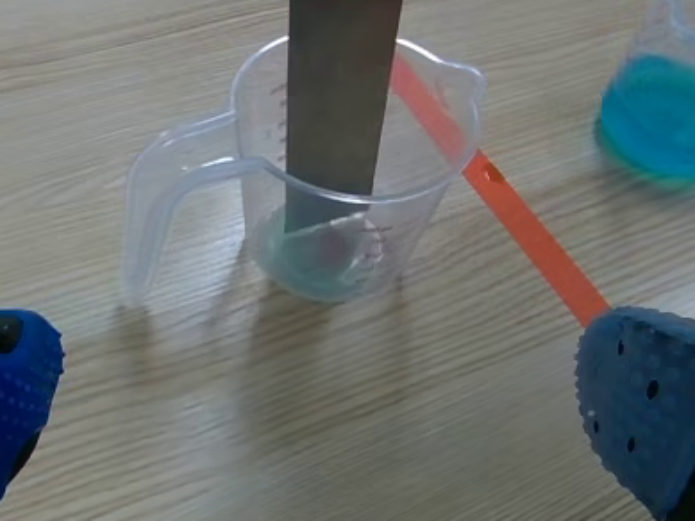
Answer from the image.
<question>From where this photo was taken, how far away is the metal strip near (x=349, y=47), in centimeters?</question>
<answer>23.4 cm</answer>
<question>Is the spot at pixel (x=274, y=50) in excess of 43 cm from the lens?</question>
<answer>No</answer>
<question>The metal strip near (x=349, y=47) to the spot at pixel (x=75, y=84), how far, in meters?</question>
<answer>0.202 m</answer>
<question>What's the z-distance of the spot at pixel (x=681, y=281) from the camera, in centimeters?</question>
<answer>36.3 cm</answer>
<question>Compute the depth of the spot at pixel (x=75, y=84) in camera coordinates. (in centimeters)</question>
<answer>37.1 cm</answer>
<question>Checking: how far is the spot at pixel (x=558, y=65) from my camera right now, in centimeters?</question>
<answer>45.0 cm</answer>
